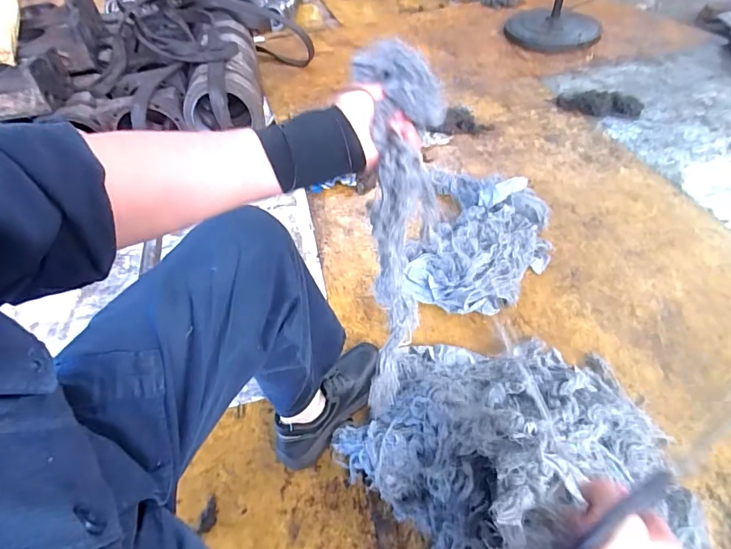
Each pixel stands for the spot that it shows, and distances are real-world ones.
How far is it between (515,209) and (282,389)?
2.353 ft

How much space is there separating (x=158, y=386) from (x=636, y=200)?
3.952ft

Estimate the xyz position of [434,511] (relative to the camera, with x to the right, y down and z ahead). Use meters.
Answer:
(0.108, 0.371, 0.705)

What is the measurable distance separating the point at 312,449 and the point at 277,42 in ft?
5.99

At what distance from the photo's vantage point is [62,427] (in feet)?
0.92

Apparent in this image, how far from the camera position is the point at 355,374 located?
84.9 cm

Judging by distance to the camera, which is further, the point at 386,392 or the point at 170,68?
the point at 170,68

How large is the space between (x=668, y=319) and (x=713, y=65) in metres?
1.21

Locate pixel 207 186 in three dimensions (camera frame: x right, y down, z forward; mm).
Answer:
(-131, -73, 362)

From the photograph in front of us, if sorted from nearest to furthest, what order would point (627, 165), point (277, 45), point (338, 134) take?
point (338, 134) → point (627, 165) → point (277, 45)

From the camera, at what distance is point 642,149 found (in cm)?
128.9

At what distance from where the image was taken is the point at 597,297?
99.3 cm

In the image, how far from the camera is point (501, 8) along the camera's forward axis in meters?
2.05

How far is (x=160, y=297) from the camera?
1.555ft

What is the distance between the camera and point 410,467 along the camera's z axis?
2.409ft

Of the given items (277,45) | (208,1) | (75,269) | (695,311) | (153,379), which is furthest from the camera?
(277,45)

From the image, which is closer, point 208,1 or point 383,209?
point 383,209

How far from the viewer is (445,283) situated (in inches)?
39.46

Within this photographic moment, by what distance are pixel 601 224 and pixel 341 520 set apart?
916 mm

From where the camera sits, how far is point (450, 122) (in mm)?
1476

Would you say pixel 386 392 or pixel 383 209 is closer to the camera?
pixel 383 209

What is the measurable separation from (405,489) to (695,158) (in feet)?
4.01

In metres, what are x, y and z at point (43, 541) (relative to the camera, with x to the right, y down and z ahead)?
(-0.153, 0.126, 0.215)
